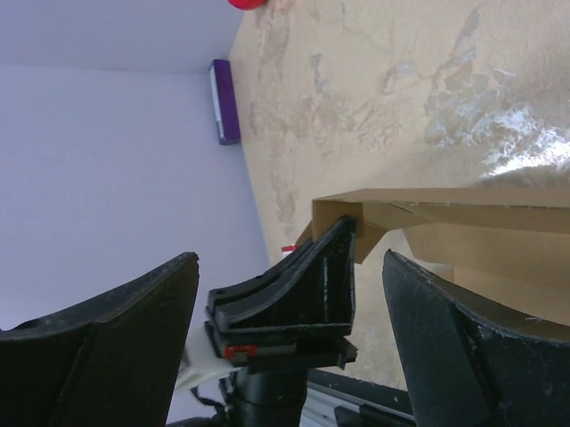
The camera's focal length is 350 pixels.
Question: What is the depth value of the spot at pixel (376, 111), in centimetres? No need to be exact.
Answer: 40 centimetres.

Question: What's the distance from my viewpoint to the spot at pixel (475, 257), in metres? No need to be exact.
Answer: 0.30 metres.

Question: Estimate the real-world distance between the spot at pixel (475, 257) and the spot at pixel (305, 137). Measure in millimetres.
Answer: 326 millimetres.

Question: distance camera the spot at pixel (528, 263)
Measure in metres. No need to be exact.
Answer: 0.27 metres.

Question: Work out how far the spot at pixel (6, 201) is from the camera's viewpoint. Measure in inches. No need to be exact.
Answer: 25 inches.

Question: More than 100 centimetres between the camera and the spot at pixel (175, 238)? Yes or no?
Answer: No.

